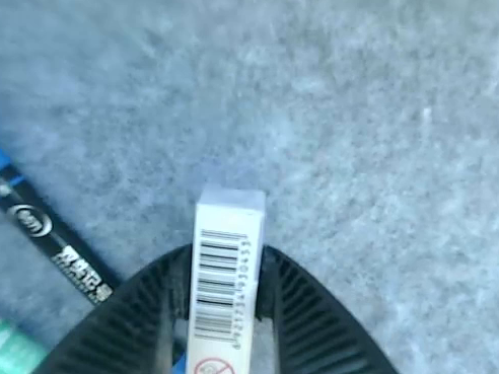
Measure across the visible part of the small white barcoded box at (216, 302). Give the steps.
True span ≈ 1.7 cm
Endpoints: (190, 301), (254, 305)
Span in pixels = sqrt((254 - 190)^2 + (305 - 301)^2) = 64 px
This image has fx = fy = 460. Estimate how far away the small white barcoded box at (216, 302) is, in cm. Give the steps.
Distance from the camera = focal length * true span / span in pixels = 460 * 1.7 / 64 = 12.2 cm
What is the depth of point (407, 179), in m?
0.127
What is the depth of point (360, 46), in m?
0.117
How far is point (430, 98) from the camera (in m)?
0.120
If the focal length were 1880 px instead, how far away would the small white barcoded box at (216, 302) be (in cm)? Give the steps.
Distance from the camera = focal length * true span / span in pixels = 1880 * 1.7 / 64 = 49.9 cm
